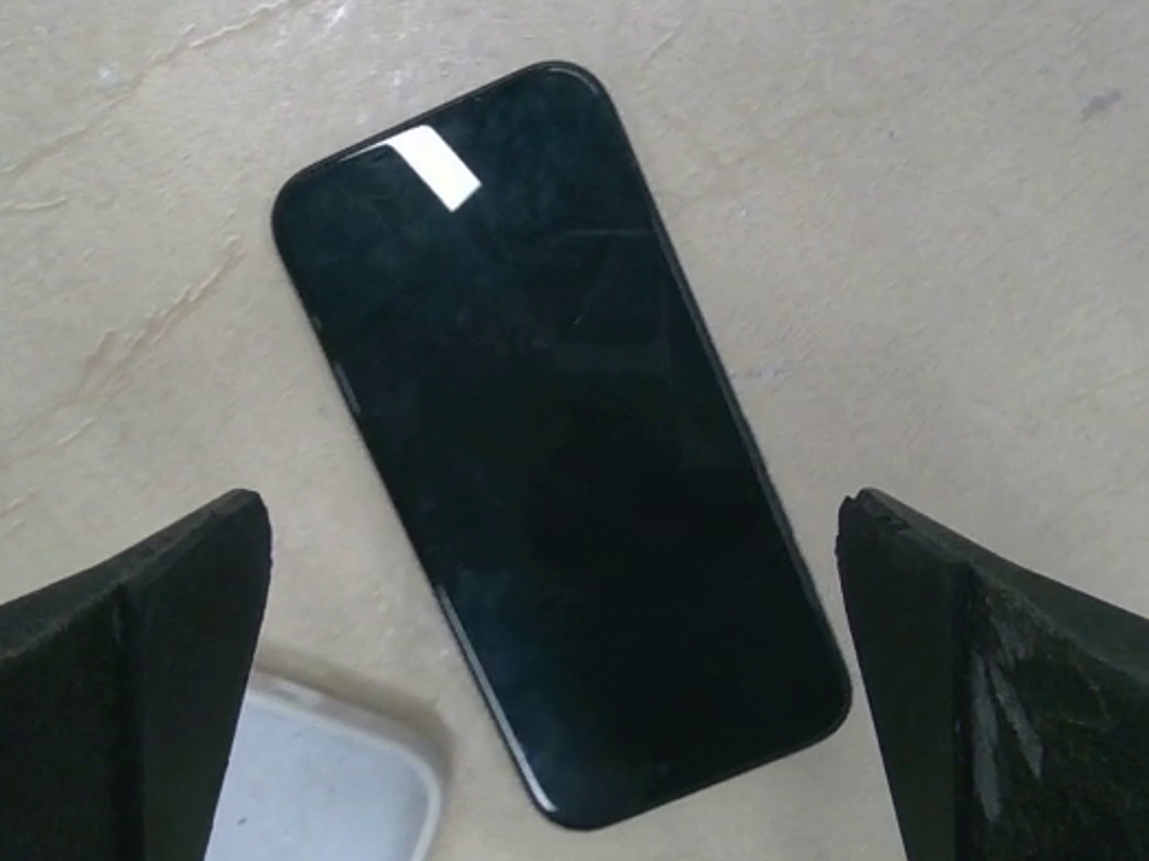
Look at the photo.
[request] In the real world, how wide is the phone (cm)?
[reply] 7.0
[request] Next: overall length of the phone. (Unit: cm)
[reply] 14.6
